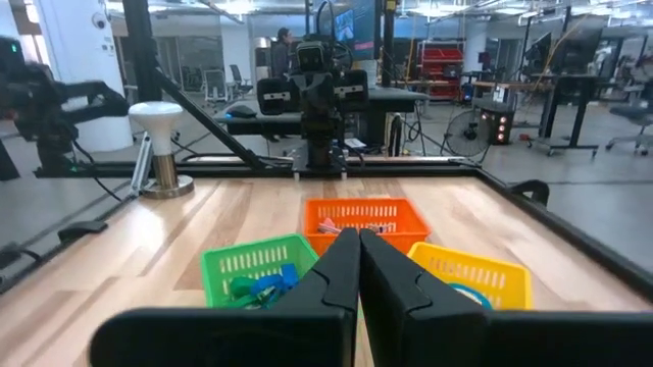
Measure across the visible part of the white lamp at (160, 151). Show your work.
Physical size ~ 18.2 cm
Opposite edges: (154, 101), (167, 197)
Apparent size = sqrt((167 - 154)**2 + (197 - 101)**2) = 97 px
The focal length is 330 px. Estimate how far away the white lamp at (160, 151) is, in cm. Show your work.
Distance from the camera = focal length * physical size / apparent size = 330 * 18.2 / 97 = 61.9 cm
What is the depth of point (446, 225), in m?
0.533
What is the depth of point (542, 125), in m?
3.649
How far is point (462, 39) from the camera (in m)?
4.002
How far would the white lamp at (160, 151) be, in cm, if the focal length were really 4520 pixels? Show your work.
Distance from the camera = focal length * physical size / apparent size = 4520 * 18.2 / 97 = 848.1 cm
